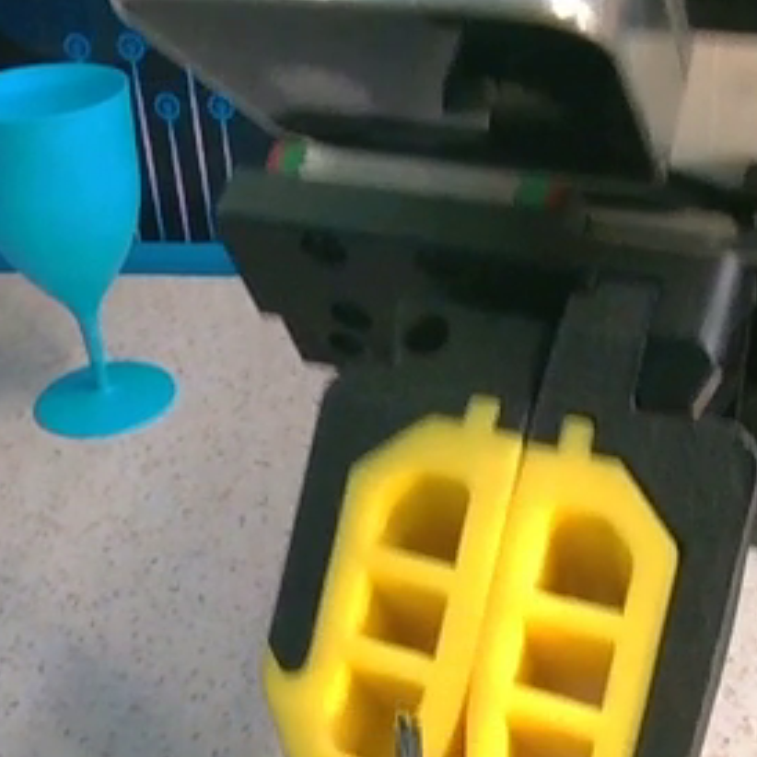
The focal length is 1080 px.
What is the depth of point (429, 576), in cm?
12.2
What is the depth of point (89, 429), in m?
0.552
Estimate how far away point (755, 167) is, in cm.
12.8
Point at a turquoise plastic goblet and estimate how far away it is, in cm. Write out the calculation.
Pixel: (75, 233)
Endpoints: (32, 68), (87, 437)
Size in pixels = √((87 - 32)² + (437 - 68)²) = 373 px
Actual size ≈ 18.2 cm
Depth = focal length × actual size / size in pixels = 1080 × 18.2 / 373 = 52.7 cm
